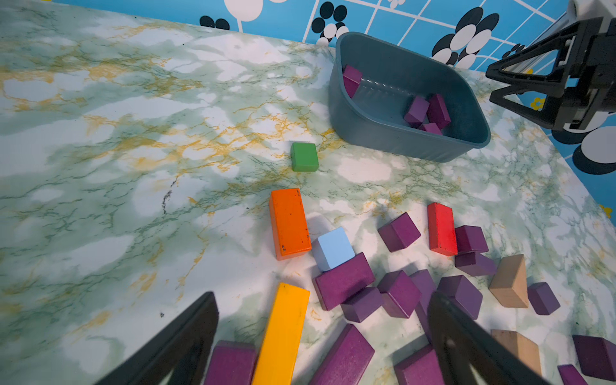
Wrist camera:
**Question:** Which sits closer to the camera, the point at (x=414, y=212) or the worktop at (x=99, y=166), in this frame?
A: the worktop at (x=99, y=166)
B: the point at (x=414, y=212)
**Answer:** A

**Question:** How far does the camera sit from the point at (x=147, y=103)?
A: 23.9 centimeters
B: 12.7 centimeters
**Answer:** A

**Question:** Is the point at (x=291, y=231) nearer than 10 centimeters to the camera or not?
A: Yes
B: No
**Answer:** B

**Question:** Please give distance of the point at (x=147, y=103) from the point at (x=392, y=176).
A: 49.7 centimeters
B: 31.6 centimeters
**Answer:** B

